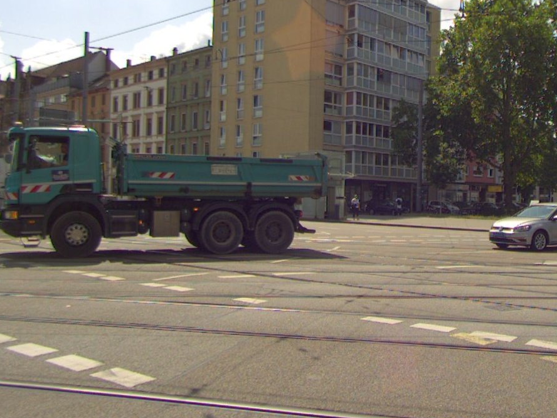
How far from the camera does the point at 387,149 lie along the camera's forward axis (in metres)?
61.8

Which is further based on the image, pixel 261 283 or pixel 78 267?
pixel 78 267

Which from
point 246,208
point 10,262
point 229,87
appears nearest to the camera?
point 10,262

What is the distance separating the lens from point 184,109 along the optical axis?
72.0 meters

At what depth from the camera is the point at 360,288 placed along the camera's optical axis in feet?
30.6

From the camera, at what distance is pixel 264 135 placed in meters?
60.8

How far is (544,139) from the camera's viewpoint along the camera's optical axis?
49.3 metres

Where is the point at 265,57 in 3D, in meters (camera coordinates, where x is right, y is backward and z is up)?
(-1.14, -60.61, 14.20)

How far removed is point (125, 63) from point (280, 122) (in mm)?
30981

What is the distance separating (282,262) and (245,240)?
11.2 ft

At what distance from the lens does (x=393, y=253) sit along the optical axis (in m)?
14.8

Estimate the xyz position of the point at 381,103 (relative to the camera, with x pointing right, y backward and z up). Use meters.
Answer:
(10.27, -61.00, 10.12)

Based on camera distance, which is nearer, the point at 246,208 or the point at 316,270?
the point at 316,270

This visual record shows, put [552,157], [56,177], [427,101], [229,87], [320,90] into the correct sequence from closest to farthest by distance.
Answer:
1. [56,177]
2. [552,157]
3. [427,101]
4. [320,90]
5. [229,87]

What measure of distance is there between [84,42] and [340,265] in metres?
24.6

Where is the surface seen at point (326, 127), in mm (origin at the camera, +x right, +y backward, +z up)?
(4607, -58226, 7369)

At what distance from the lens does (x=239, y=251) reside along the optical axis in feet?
49.4

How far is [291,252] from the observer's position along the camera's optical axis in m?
15.0

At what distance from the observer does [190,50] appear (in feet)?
233

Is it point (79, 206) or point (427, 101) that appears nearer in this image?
point (79, 206)

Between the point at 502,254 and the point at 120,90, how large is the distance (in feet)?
246

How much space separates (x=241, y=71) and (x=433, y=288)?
185ft

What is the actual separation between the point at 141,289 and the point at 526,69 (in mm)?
42460
